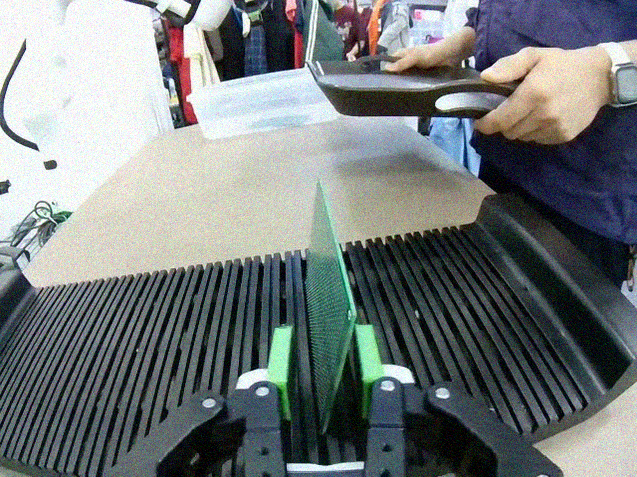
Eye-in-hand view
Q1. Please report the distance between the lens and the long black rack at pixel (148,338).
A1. About 207 mm

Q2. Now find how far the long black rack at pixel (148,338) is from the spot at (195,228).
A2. About 186 mm

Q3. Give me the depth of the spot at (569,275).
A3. About 176 mm

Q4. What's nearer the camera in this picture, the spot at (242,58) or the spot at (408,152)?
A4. The spot at (408,152)

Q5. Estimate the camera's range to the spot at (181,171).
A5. About 562 mm

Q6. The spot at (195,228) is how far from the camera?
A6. About 373 mm

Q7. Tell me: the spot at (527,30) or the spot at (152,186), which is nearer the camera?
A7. The spot at (527,30)

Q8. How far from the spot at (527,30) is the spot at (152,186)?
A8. About 585 mm

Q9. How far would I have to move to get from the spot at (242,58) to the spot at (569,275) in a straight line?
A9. About 1919 mm

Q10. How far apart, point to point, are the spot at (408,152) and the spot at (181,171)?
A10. About 366 mm

